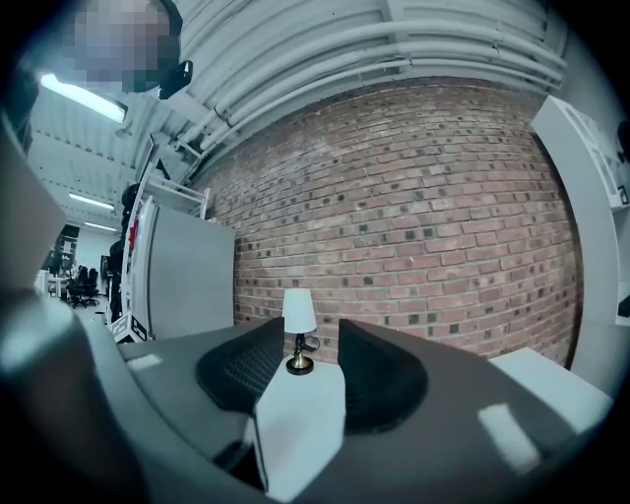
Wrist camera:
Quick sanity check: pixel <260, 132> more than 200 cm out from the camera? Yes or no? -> No.
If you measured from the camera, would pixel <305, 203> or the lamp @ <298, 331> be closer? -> The lamp @ <298, 331>.
